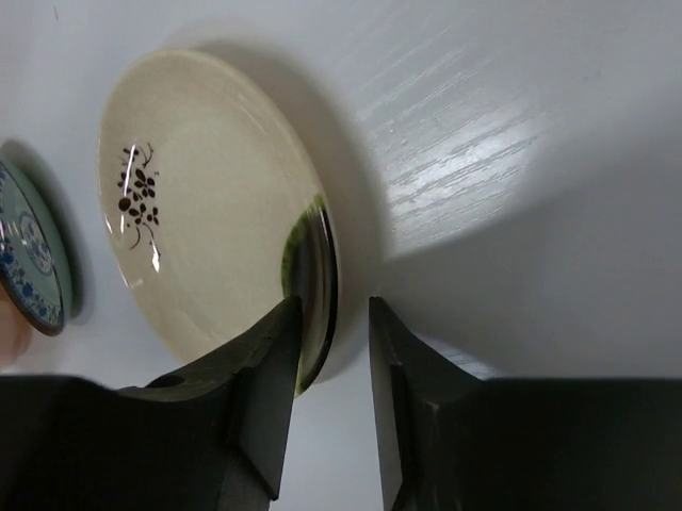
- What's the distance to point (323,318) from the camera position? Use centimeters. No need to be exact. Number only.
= 14
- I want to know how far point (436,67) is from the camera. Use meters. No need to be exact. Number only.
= 0.11
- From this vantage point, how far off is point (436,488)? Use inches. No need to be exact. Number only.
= 2
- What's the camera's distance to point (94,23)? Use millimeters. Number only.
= 197
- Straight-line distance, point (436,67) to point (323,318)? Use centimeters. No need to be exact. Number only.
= 9
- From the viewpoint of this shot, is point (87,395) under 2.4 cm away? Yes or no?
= No.
